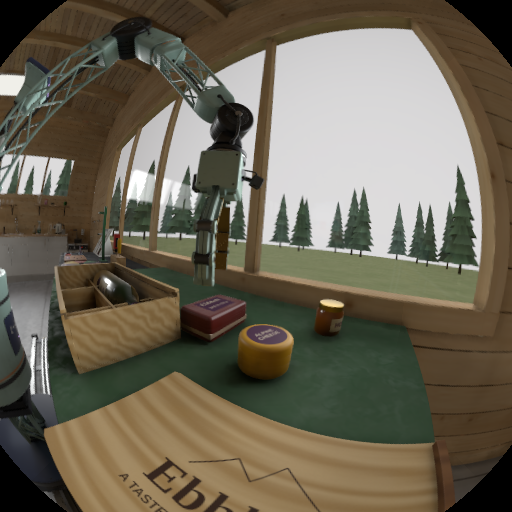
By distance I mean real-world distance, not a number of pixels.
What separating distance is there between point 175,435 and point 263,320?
1.233 feet

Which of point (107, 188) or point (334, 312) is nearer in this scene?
point (334, 312)

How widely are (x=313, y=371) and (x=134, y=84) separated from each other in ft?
15.602

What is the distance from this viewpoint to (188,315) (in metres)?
0.352

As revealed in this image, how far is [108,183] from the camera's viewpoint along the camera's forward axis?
2.159m

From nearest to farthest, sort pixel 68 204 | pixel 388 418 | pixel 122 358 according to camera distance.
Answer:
pixel 388 418 < pixel 122 358 < pixel 68 204

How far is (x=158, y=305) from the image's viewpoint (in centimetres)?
29.2

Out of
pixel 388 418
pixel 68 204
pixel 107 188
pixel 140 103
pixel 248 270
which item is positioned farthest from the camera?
pixel 68 204

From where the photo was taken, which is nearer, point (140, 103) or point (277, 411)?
point (277, 411)

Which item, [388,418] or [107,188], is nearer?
[388,418]

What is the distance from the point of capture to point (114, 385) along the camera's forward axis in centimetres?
16.7

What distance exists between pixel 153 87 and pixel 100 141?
2.839 m

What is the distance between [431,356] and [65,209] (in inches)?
214.50

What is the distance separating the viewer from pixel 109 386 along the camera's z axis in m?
0.162

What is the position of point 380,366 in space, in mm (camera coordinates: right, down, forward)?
(229, 203, 259)

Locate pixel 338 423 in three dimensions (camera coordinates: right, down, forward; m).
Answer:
(0.099, 0.202, 0.153)

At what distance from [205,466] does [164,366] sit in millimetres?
187

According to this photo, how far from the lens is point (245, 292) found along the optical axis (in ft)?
2.384

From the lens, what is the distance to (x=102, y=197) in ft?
8.037

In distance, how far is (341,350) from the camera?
331mm

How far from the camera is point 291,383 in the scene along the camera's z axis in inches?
9.41

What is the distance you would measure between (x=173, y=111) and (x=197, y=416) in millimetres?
1793

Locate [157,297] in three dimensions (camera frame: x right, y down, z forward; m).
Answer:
(-0.206, 0.087, 0.359)
